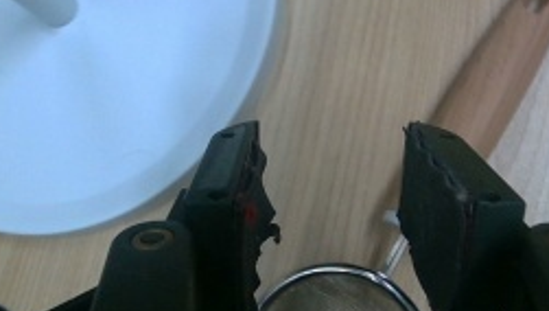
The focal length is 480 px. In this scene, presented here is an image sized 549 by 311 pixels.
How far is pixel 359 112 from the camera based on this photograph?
0.193m

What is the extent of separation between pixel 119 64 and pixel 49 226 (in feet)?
0.250

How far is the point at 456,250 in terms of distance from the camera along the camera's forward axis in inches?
3.05

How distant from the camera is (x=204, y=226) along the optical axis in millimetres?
78

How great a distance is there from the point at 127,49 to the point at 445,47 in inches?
5.38

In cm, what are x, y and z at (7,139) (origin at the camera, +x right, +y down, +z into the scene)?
(-12.2, -0.8, 21.9)

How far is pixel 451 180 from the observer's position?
81mm

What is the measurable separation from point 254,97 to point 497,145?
0.099 m

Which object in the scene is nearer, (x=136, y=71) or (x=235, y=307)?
(x=235, y=307)

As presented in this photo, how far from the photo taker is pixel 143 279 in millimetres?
65

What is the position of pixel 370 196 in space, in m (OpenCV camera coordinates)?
(0.038, 0.016, 0.187)

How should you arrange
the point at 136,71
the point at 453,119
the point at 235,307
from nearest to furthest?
the point at 235,307, the point at 453,119, the point at 136,71

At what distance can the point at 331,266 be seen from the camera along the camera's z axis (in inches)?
6.55

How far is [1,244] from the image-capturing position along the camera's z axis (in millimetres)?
221

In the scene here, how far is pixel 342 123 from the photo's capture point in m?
0.194

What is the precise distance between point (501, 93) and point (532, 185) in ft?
0.121

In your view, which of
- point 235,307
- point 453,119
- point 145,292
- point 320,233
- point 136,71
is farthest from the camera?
point 136,71

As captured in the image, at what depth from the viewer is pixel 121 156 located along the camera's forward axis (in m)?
0.205

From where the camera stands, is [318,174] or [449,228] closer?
[449,228]

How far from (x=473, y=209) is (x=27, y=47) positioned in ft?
0.724

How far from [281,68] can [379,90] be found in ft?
0.141

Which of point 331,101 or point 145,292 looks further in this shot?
point 331,101

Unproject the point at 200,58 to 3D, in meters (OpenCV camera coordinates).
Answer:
(-0.032, -0.042, 0.204)
